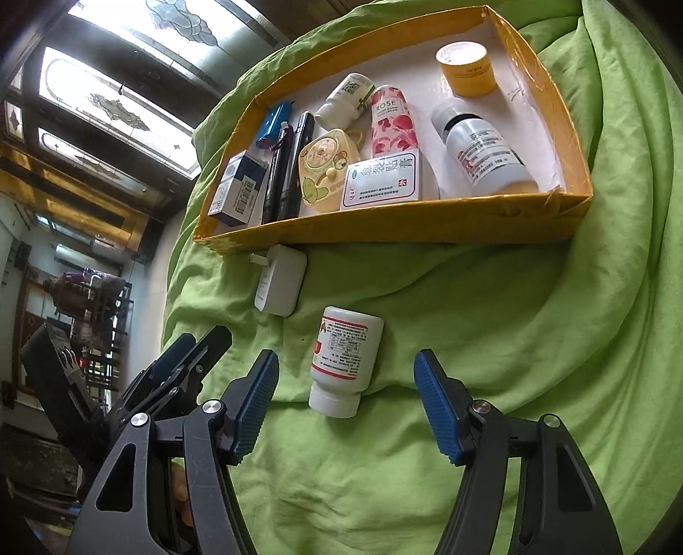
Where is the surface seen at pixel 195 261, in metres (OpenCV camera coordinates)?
(-0.176, -0.033, 0.274)

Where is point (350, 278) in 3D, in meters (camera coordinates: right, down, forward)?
(0.004, -0.007, 0.166)

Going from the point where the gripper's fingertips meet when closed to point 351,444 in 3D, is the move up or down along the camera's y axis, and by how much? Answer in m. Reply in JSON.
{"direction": "down", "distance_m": 0.055}

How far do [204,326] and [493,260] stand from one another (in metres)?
0.260

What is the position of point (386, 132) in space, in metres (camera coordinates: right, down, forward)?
(0.030, -0.110, 0.159)

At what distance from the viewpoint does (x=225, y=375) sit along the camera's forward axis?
21.1 centimetres

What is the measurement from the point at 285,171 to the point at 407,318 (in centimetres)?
17.5

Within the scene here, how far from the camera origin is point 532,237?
9.9cm

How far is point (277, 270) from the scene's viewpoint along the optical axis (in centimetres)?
17.3

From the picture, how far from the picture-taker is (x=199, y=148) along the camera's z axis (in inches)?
13.99

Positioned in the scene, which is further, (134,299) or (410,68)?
(134,299)

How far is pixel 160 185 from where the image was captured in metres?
1.585

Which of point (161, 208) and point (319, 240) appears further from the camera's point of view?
point (161, 208)

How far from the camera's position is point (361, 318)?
13.6 cm

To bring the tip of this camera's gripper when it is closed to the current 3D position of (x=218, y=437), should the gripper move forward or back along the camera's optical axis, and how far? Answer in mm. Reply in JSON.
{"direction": "back", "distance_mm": 65}

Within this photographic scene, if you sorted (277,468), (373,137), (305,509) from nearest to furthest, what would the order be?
(305,509), (277,468), (373,137)

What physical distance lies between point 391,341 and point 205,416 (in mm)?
104

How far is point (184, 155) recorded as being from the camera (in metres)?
1.317

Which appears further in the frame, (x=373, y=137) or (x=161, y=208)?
(x=161, y=208)

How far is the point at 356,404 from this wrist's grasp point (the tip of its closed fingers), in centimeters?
3.2

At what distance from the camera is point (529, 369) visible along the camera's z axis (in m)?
0.092

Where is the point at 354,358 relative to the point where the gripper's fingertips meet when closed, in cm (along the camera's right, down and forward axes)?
(0.4, 0.0, 0.4)

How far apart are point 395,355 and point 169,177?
6.859 feet

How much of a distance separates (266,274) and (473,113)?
0.174 m

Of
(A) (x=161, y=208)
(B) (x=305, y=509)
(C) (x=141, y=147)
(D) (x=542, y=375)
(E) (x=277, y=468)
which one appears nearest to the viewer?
(D) (x=542, y=375)

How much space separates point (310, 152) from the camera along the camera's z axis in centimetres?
18.3

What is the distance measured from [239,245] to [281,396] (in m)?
0.128
